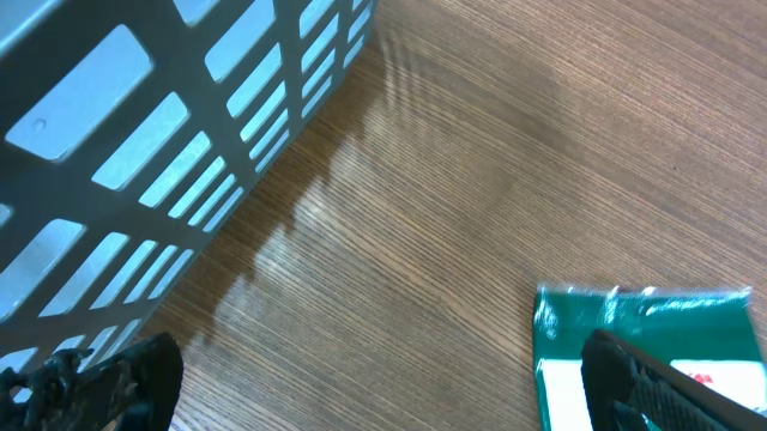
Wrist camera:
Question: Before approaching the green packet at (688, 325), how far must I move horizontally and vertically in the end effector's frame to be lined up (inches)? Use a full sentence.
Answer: To center the green packet at (688, 325) on the tool axis, the gripper moves 7.5 in to the right and 3.7 in down.

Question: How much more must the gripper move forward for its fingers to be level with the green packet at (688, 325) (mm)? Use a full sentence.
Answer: Depth-wise, along the approach, the green packet at (688, 325) lies in front of the fingers by 115 mm.

